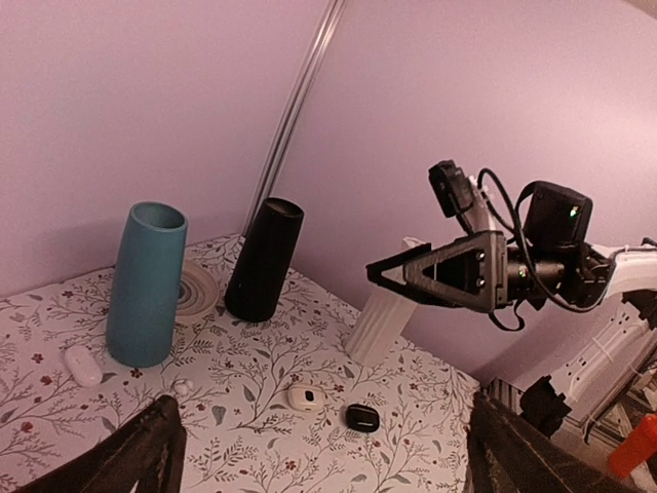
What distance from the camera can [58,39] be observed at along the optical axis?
11.78 inches

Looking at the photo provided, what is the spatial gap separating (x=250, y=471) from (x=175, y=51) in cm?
60.8

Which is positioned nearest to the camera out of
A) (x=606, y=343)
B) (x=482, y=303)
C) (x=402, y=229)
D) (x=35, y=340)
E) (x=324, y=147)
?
(x=482, y=303)

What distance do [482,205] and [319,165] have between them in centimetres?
56.7

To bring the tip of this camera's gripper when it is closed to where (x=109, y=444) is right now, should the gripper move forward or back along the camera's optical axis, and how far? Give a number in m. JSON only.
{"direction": "back", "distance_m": 0.032}

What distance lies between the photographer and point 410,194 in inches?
29.42

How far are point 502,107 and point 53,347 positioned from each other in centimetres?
88.4

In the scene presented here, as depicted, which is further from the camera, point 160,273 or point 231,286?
point 231,286

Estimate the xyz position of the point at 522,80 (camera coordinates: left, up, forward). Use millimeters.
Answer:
(-404, 330, 590)

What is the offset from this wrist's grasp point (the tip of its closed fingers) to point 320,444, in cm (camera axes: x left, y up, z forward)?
(0.6, -22.4, 33.0)

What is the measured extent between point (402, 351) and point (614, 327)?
0.424m

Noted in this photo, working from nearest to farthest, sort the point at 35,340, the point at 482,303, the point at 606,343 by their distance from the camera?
the point at 482,303 → the point at 35,340 → the point at 606,343

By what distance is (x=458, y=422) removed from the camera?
54.9 cm

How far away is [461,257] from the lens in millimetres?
267

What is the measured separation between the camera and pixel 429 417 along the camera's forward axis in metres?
0.540

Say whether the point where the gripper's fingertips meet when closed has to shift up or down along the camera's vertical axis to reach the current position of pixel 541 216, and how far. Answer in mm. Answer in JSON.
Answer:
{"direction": "up", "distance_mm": 77}

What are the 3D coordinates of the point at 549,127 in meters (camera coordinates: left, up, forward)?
(-0.455, 0.230, 0.585)

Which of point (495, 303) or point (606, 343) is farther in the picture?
point (606, 343)

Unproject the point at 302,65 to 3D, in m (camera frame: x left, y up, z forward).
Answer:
(0.055, 0.426, 0.773)

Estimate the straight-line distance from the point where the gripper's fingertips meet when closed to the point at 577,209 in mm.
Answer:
324

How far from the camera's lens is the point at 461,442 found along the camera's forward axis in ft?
1.651

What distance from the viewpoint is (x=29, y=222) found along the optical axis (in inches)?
15.15

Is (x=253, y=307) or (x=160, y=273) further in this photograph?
(x=253, y=307)

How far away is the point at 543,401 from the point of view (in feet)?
1.525

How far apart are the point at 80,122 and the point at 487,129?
729 mm

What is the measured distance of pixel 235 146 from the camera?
733 millimetres

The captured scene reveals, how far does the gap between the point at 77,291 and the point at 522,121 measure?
2.895 ft
